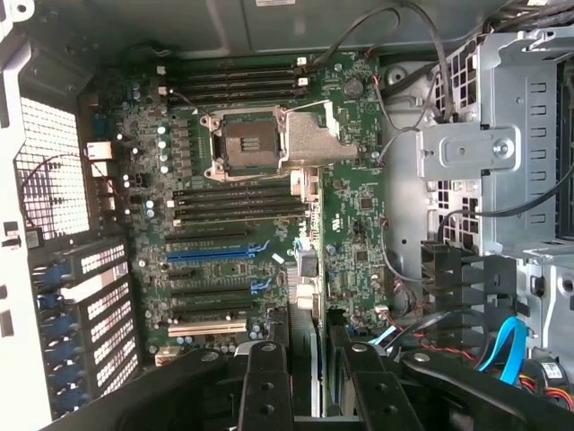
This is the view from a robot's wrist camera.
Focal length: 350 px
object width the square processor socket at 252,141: 2.2 in.
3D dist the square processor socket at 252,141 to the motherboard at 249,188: 2.0 in.
